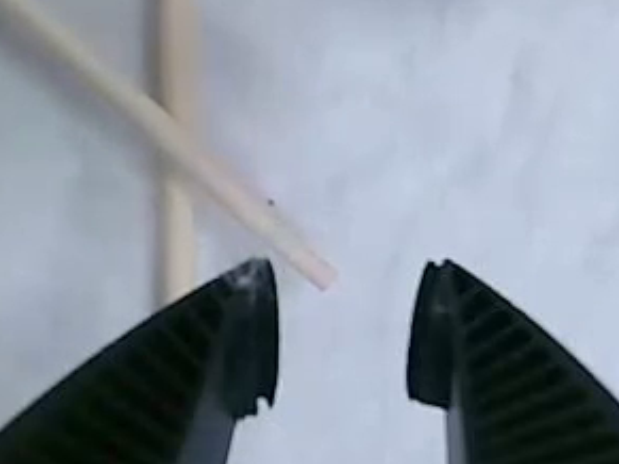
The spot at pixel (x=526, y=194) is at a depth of 7 inches.
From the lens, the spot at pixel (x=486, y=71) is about 7 inches away.
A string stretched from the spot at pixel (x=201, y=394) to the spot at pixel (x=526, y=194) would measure 3 inches.
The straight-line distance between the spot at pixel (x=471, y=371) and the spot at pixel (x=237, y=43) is 3 inches.
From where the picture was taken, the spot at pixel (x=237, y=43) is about 7 inches away.
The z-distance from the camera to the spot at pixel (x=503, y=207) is 7 inches.
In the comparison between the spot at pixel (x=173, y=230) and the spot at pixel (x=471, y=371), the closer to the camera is the spot at pixel (x=471, y=371).
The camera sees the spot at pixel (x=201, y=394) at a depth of 4 inches.
